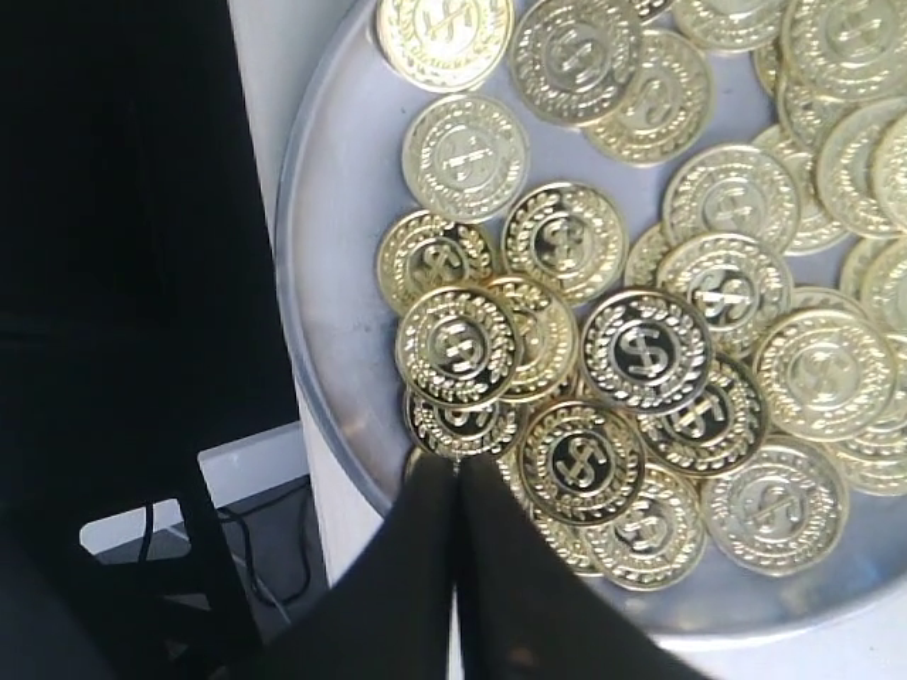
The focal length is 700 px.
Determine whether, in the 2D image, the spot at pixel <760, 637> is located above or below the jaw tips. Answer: below
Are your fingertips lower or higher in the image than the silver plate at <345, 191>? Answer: lower
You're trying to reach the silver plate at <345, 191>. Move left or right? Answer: left
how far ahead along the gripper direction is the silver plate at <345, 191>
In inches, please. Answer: 3.4
